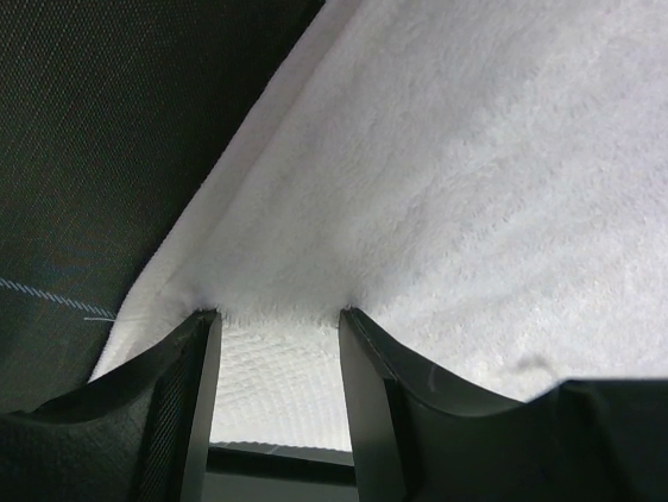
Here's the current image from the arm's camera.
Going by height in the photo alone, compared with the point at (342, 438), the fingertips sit higher.
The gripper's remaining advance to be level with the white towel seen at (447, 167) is 17 mm.
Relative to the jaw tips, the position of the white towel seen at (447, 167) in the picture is higher.
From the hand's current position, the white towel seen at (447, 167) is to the right.
